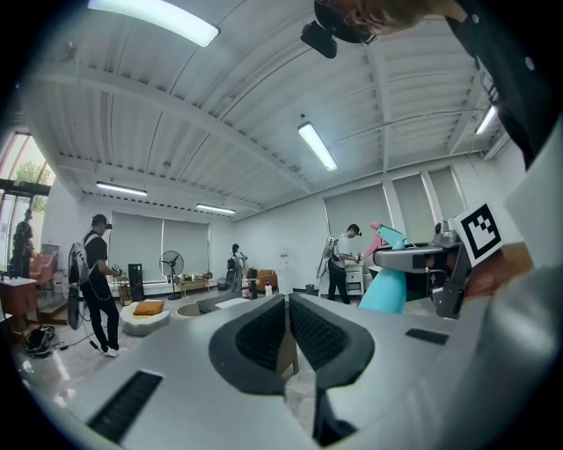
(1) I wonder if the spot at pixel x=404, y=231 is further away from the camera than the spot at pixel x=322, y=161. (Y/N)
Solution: Y
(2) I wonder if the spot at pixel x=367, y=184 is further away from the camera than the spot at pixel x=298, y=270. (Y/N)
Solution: N
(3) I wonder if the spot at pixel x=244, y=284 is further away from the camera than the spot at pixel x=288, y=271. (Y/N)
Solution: N
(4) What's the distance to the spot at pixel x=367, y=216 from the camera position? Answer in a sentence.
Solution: The spot at pixel x=367, y=216 is at a depth of 2.87 metres.
